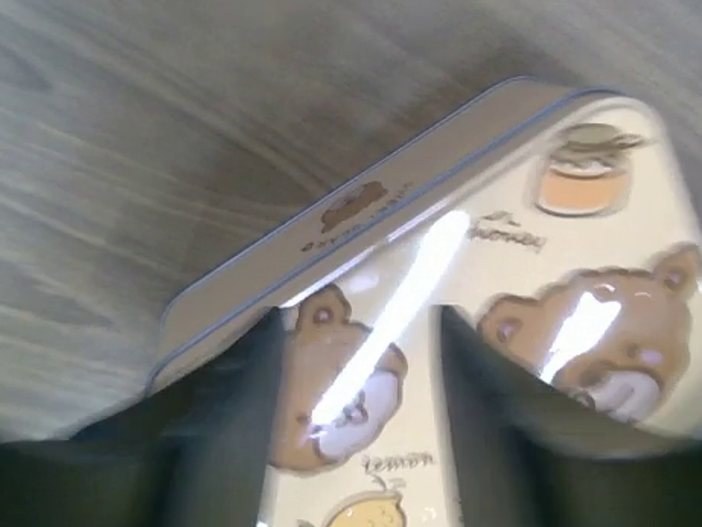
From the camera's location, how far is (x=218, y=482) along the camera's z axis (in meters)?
0.082

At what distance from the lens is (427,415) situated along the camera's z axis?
0.189 meters

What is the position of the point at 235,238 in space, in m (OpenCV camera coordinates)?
(-0.042, -0.009, 0.220)

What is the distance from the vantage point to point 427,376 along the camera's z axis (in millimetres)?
183

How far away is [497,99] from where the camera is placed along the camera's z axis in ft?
0.663

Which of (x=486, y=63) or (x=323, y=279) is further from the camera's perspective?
(x=486, y=63)

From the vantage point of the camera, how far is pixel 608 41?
220 mm

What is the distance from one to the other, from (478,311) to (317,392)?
0.053m

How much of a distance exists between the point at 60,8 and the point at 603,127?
0.166 metres

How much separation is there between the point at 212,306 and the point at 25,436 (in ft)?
0.344

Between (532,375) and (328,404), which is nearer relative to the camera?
(532,375)

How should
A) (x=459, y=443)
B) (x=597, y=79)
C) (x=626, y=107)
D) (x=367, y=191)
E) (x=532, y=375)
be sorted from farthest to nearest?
1. (x=597, y=79)
2. (x=367, y=191)
3. (x=626, y=107)
4. (x=459, y=443)
5. (x=532, y=375)

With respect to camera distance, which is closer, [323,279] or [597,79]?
[323,279]

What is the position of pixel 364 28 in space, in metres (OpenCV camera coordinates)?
(0.005, -0.080, 0.201)

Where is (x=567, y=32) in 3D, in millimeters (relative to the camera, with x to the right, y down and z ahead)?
(80, -86, 216)

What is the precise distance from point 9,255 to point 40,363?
0.141ft

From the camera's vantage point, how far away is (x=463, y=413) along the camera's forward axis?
0.111 metres

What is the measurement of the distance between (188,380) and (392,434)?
105 millimetres

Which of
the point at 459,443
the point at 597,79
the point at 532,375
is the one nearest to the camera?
the point at 532,375

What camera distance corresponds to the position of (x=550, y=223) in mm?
170

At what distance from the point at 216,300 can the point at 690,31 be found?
207 millimetres

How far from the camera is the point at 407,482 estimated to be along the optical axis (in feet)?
0.646

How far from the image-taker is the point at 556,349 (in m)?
0.187
